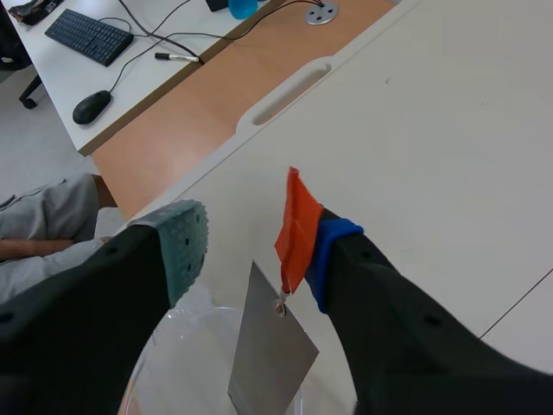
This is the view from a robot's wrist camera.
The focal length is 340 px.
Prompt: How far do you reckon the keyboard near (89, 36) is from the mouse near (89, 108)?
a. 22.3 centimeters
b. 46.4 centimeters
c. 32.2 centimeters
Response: c

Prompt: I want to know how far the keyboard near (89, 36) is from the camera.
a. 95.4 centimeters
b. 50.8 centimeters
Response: a

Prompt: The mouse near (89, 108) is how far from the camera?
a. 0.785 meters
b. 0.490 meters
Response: a

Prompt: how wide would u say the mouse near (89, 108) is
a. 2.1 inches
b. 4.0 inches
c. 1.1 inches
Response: a

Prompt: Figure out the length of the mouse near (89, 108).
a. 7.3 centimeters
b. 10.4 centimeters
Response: b

